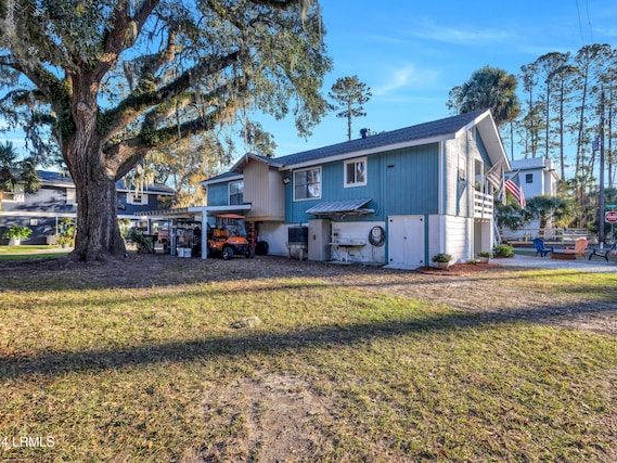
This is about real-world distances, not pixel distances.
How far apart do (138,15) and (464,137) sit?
1235cm

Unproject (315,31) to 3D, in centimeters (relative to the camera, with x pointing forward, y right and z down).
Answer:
(1078, 21, -631)

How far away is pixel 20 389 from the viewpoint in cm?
306

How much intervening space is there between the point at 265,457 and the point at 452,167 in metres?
12.4

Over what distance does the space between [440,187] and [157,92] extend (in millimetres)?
10215

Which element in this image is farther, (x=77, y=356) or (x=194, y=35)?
(x=194, y=35)

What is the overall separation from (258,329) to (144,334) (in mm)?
1504

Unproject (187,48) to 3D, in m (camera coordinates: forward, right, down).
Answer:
(10.94, -3.86, -5.84)

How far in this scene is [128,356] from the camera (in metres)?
3.86

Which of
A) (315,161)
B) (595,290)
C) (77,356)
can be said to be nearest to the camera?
(77,356)

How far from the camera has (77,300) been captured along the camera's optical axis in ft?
20.7

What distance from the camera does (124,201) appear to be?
31019 millimetres

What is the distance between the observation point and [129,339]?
437 cm

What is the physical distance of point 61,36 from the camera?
7083 mm

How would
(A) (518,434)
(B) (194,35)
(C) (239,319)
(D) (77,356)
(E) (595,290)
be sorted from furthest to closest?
1. (B) (194,35)
2. (E) (595,290)
3. (C) (239,319)
4. (D) (77,356)
5. (A) (518,434)

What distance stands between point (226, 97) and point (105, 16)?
4.28 m

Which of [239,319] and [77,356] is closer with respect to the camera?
[77,356]

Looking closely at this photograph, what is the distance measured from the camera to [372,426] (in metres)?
2.60

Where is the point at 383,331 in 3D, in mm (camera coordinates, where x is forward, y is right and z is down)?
(4880, 1080, 1437)

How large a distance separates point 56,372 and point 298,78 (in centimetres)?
1065

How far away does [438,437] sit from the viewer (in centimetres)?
244

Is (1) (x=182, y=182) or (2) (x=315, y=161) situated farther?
(1) (x=182, y=182)

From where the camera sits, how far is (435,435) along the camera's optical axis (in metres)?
2.47
